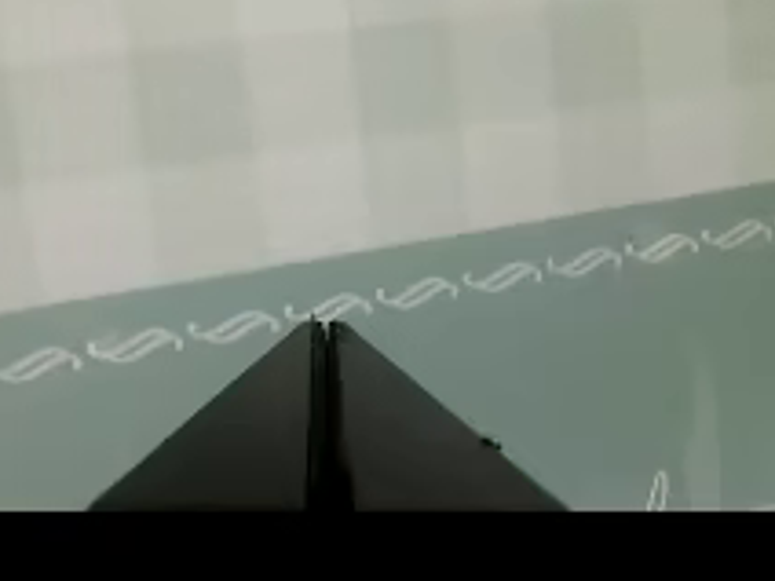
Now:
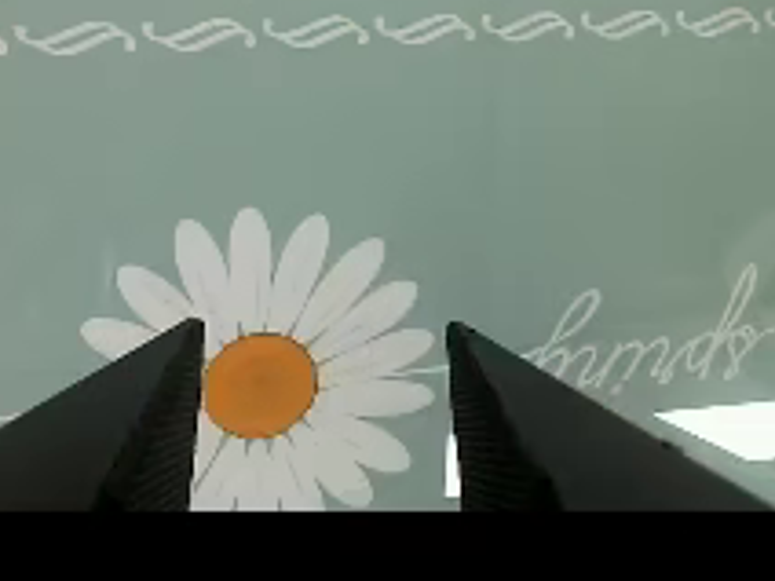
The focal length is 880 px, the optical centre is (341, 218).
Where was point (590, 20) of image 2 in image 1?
[471, 278]
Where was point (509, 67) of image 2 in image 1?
[407, 329]
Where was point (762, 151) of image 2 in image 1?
[649, 364]
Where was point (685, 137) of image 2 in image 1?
[576, 362]
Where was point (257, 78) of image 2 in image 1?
[188, 373]
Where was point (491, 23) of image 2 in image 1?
[385, 295]
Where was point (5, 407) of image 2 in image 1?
out of view
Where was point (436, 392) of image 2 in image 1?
out of view
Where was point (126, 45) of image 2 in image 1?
[73, 364]
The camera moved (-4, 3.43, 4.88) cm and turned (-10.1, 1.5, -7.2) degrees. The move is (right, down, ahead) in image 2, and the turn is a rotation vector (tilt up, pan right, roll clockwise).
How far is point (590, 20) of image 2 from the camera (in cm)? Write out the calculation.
In image 1: (471, 278)
Lens distortion: small
Without the rotation = (471, 278) rotated by (10.1, -1.5, 7.2) degrees = (449, 137)
Disparity in x = 449 - 590 = -141 px
Pixels from centre = 449 - 341 = 108 px
Depth = (focal length * move right - pixels from centre * move ahead) / disparity = (880 * (-4) - 108 * 4.88) / (-141) = (-3520 - 527.04) / (-141) = -4047.04 / (-141) = 28.7 cm
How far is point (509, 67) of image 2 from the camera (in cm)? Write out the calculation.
In image 1: (407, 329)
Lens distortion: small
Without the rotation = (407, 329) rotated by (10.1, -1.5, 7.2) degrees = (379, 179)
Disparity in x = 379 - 509 = -130 px
Pixels from centre = 379 - 341 = 38 px
Depth = (focal length * move right - pixels from centre * move ahead) / disparity = (880 * (-4) - 38 * 4.88) / (-130) = (-3520 - 185.44) / (-130) = -3705.44 / (-130) = 28.5 cm
